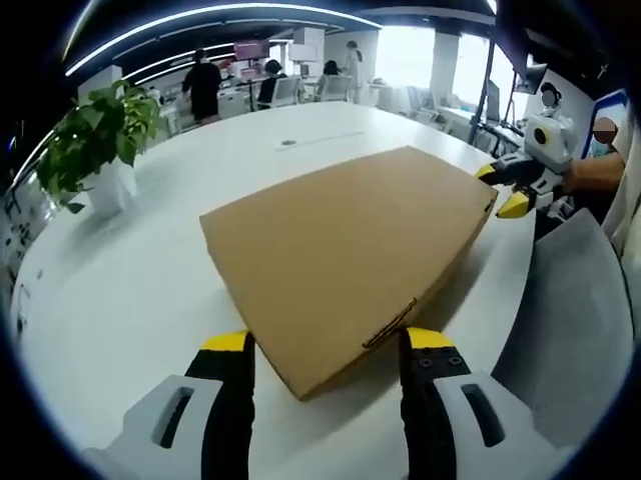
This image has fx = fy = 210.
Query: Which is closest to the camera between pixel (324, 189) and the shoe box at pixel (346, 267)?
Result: shoe box at pixel (346, 267)
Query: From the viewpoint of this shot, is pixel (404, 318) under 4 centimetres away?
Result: No
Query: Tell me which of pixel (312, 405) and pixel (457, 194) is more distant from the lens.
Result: pixel (457, 194)
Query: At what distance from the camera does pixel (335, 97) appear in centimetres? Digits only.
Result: 287.1
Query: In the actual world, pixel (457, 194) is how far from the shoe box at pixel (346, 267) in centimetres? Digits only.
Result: 15.1
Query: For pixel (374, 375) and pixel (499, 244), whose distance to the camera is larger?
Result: pixel (499, 244)
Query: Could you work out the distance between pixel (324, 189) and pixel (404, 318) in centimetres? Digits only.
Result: 12.1
